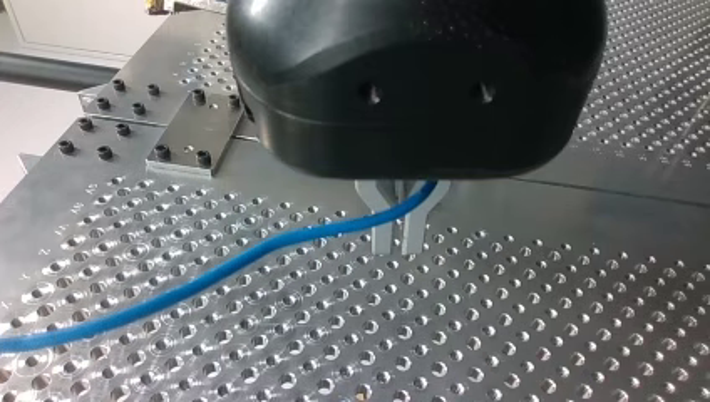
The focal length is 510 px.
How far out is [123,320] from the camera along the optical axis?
27.6cm

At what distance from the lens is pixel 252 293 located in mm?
304

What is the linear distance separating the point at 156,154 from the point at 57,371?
0.168m

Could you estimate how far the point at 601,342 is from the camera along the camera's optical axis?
0.997 ft

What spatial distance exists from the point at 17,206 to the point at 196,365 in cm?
17.6

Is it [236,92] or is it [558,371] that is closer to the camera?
[558,371]

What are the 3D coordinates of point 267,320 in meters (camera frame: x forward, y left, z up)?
(0.292, 0.054, -0.060)

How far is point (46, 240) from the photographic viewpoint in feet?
1.042

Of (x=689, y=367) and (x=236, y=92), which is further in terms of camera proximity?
(x=236, y=92)

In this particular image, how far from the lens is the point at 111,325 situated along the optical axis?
0.273m

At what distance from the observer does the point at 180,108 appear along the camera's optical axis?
0.423 m

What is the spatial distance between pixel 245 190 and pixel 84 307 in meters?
0.129

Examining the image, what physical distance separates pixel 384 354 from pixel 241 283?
0.095 m

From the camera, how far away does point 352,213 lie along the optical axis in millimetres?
361

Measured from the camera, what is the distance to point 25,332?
273mm

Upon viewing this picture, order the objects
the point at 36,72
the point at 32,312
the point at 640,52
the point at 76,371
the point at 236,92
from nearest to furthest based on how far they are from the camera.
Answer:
1. the point at 76,371
2. the point at 32,312
3. the point at 236,92
4. the point at 36,72
5. the point at 640,52

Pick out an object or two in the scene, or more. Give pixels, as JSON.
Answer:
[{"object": "blue cable", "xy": [211, 277]}]

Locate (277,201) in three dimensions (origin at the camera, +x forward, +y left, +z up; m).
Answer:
(0.362, 0.060, 0.011)
